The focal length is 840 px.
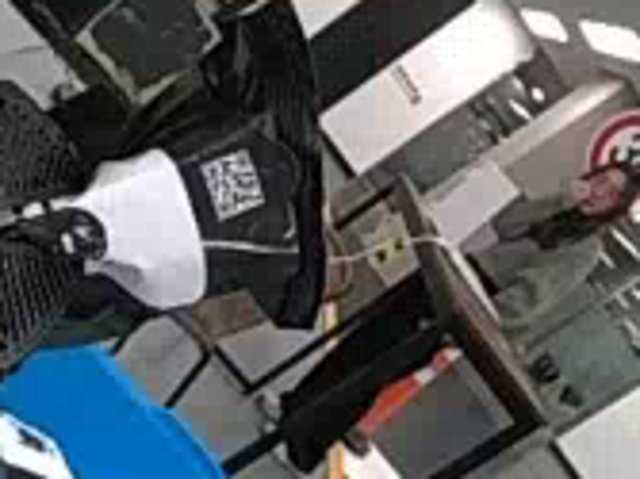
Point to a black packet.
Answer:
(281, 239)

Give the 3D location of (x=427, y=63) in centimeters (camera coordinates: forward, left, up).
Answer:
(671.6, -87.4, 143.7)

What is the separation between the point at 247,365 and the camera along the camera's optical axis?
3.37m

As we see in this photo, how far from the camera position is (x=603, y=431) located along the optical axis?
22.130 ft

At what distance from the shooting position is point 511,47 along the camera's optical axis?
668.7cm

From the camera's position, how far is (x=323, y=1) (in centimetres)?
657.3

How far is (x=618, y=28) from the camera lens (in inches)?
201.37

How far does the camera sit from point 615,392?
268.37 inches

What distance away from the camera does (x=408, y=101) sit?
6777 millimetres

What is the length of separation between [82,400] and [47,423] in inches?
1.14

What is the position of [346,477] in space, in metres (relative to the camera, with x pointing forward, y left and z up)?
(3.530, -0.115, -1.000)

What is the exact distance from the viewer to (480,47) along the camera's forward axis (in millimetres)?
6692
